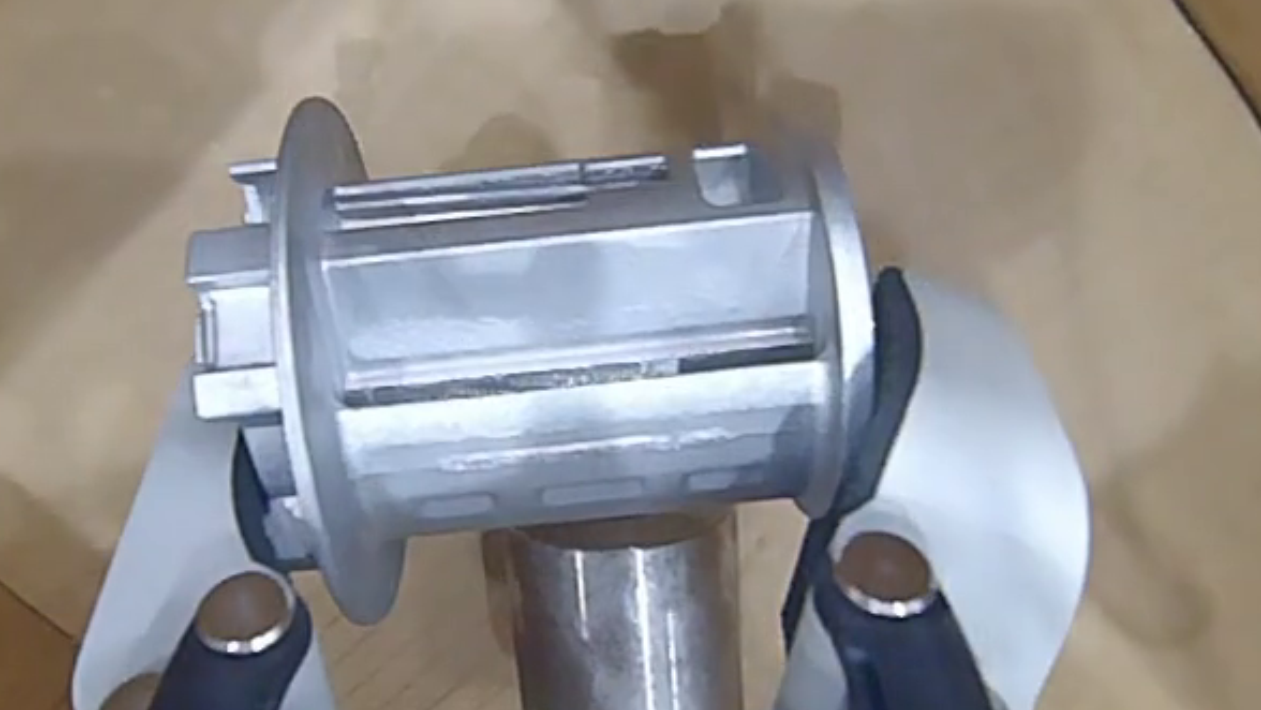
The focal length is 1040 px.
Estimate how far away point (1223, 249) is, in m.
0.177
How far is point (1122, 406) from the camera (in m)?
0.186
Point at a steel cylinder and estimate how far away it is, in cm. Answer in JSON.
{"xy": [616, 608], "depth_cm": 14.5}
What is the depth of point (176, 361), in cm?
18.2
